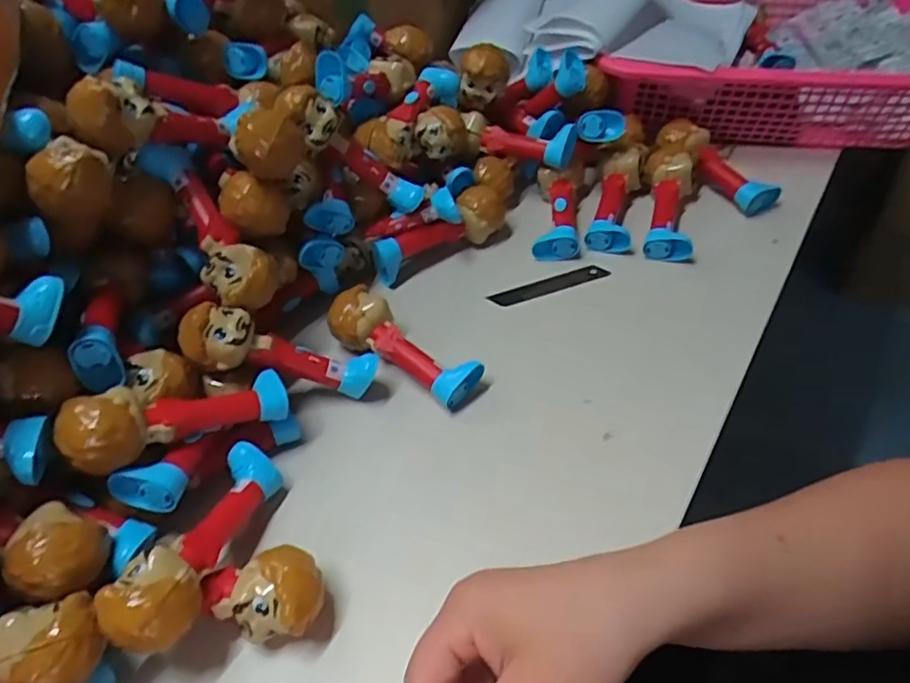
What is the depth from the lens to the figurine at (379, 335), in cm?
45.3
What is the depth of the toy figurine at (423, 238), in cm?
53.7
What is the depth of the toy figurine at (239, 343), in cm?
41.6
